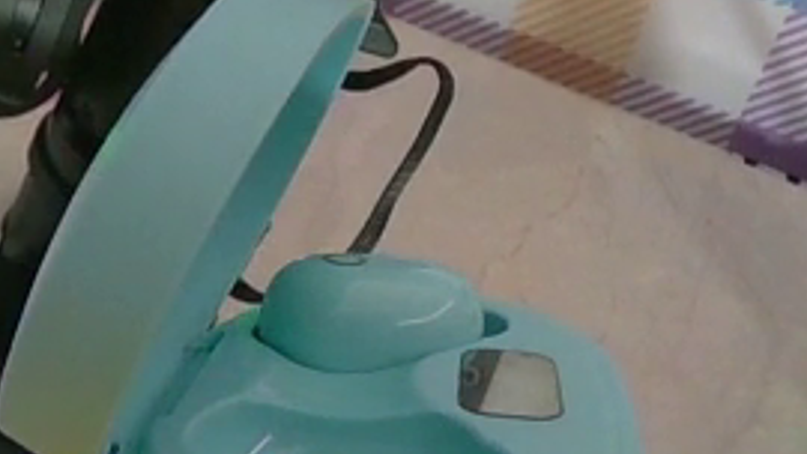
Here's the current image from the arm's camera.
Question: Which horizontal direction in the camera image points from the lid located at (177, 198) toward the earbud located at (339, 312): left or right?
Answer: Right

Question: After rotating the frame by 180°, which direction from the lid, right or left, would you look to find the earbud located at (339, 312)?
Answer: Left

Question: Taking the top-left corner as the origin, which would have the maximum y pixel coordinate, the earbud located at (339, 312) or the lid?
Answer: The earbud

